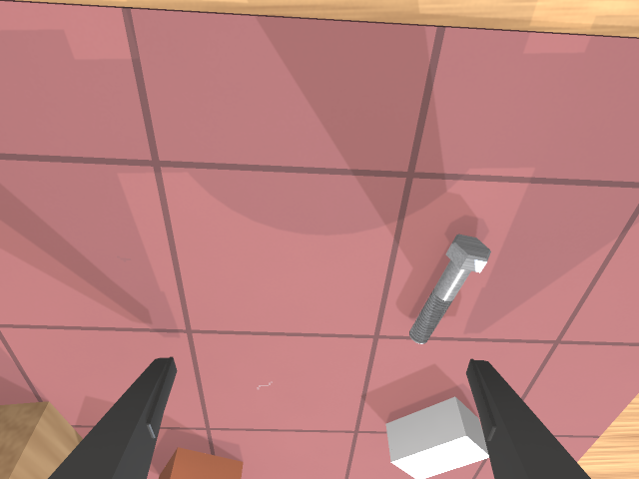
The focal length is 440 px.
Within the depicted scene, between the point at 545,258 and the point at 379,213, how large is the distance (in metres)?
0.049

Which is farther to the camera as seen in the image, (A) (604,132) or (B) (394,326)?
(B) (394,326)

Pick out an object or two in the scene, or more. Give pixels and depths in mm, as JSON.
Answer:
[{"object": "bolt", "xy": [451, 280], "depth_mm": 113}, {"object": "block", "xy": [436, 439], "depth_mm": 153}]

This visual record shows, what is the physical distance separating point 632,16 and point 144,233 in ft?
0.377

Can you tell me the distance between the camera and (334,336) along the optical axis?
0.138 m

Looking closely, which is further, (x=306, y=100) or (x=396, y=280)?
(x=396, y=280)

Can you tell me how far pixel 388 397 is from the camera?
0.159 meters

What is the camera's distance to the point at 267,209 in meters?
0.108

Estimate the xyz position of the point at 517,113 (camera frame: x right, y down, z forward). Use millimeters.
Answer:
(42, -27, 93)

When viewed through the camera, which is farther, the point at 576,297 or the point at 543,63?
the point at 576,297

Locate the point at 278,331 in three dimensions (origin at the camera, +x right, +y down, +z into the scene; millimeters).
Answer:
(-13, 29, 136)

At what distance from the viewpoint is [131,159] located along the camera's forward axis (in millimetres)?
99

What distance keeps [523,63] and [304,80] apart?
1.71 inches

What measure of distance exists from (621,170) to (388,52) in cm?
6.2

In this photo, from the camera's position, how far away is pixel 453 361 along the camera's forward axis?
146 mm

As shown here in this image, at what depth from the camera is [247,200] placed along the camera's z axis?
0.106 m

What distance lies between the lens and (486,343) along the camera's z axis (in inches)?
5.54

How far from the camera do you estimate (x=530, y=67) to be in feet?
0.286
